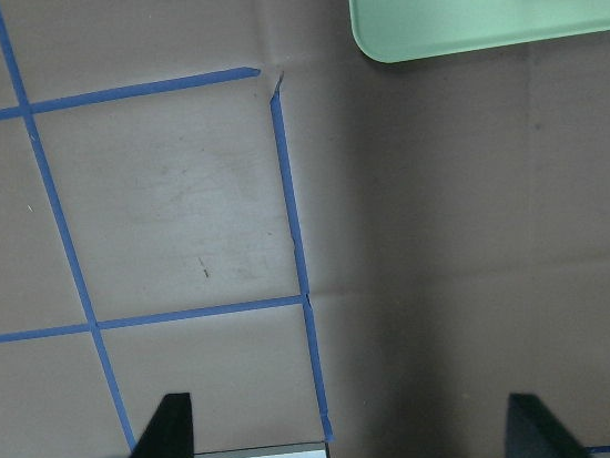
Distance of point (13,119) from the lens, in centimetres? Its depth is about 49.8 cm.
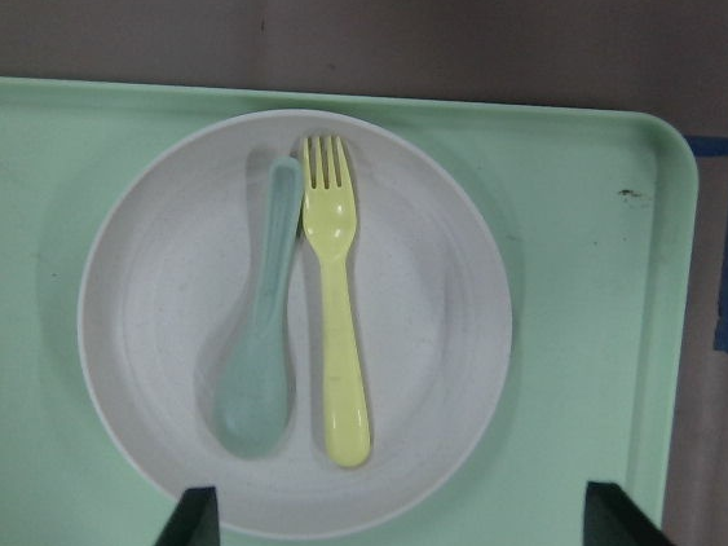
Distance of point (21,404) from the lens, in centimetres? Its depth is about 29.6 cm.
